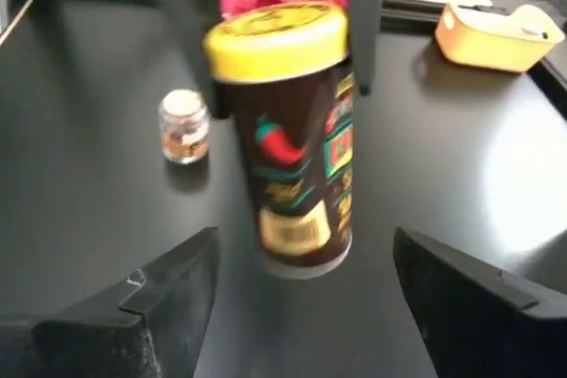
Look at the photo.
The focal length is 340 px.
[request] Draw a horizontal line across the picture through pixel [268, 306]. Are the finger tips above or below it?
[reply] In the picture, the finger tips are above pixel [268, 306].
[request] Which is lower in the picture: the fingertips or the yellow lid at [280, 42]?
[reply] In the picture, the fingertips appear lower than the yellow lid at [280, 42].
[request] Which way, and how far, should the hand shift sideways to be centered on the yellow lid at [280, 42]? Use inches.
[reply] 0.4 inches to the left, approximately.
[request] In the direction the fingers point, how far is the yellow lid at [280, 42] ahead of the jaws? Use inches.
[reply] Estimated 0.4 inches.
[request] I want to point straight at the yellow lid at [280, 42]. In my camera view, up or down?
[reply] That's a move up.
